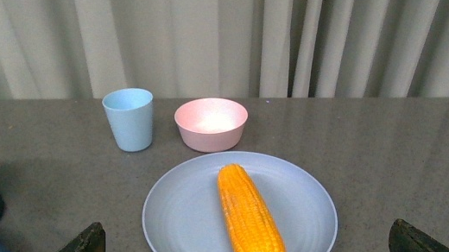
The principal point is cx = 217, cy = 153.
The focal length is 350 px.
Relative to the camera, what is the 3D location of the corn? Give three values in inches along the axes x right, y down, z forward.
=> (1.5, 3.4, 13.1)
